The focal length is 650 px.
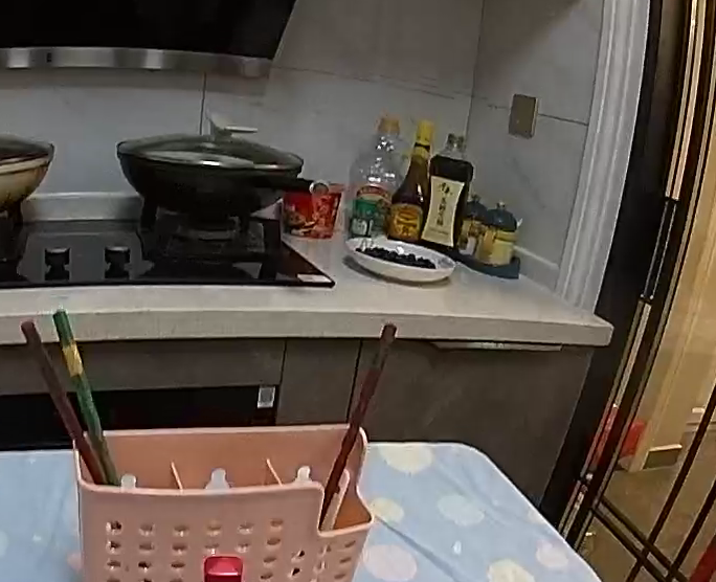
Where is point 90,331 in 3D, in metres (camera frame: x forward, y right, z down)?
(0.775, -0.340, 0.044)

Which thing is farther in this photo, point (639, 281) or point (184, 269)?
point (639, 281)

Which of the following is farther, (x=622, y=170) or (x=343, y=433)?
(x=622, y=170)

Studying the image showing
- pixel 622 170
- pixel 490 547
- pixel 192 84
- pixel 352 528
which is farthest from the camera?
pixel 192 84

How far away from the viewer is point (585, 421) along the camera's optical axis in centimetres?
126.5

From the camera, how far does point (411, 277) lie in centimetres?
111.4

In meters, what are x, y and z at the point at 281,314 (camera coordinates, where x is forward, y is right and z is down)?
(0.886, -0.106, 0.032)

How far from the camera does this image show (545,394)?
1.177 meters

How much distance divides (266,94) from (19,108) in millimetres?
523

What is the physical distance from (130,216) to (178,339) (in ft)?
1.834

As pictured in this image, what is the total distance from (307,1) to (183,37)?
1.052 feet

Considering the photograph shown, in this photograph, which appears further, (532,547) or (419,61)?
(419,61)

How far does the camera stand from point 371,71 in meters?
1.462

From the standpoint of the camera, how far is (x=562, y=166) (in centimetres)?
129.0

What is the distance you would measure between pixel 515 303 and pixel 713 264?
1468 mm

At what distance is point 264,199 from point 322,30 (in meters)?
0.540

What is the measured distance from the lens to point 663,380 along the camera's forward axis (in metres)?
2.249

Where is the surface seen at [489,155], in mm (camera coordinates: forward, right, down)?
(1524, 322, -334)

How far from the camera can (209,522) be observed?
0.330 m

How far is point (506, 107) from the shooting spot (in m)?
1.463

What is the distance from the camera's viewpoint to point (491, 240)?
131.7 centimetres

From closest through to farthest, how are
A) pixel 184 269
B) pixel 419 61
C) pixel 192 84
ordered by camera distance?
pixel 184 269
pixel 192 84
pixel 419 61

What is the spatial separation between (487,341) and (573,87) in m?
0.603
